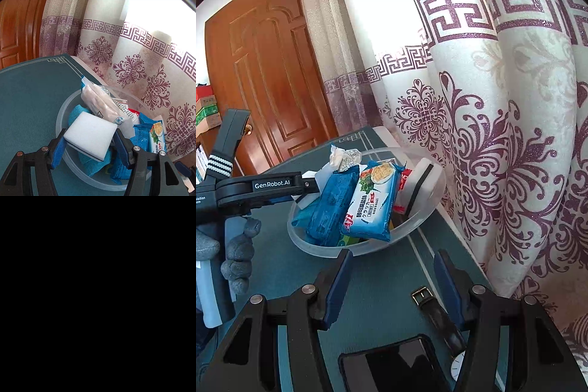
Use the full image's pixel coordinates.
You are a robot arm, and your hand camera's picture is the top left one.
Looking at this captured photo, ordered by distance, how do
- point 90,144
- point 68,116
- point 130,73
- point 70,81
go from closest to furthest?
1. point 90,144
2. point 68,116
3. point 70,81
4. point 130,73

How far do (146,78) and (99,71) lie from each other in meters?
0.245

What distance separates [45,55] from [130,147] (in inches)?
20.61

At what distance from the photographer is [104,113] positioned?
0.135 meters

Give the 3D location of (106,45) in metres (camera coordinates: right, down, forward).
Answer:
(0.041, -0.238, 0.377)

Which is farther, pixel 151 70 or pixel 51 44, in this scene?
pixel 51 44

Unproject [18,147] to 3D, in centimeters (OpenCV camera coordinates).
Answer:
(-13.9, 8.4, 10.0)

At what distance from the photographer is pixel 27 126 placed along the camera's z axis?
0.135 meters

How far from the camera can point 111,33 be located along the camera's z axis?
33.2 cm

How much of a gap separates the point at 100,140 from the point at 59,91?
18.2 cm

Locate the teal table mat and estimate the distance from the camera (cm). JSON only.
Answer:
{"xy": [15, 108], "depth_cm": 14.9}

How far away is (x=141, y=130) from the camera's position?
119 mm

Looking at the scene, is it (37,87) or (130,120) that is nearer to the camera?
(130,120)

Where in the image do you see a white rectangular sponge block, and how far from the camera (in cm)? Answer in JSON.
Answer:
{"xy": [91, 136], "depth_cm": 9.5}

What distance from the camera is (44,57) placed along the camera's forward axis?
351 mm

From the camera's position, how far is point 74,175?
10.4 cm

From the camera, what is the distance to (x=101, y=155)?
83 mm

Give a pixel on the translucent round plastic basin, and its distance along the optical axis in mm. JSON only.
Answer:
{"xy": [60, 119], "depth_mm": 135}

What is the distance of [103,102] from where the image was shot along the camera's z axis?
143 millimetres

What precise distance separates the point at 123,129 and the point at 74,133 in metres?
0.062

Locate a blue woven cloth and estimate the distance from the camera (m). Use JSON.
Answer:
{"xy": [74, 113], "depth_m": 0.137}

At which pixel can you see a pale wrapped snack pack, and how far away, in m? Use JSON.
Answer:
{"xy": [100, 103], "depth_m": 0.143}
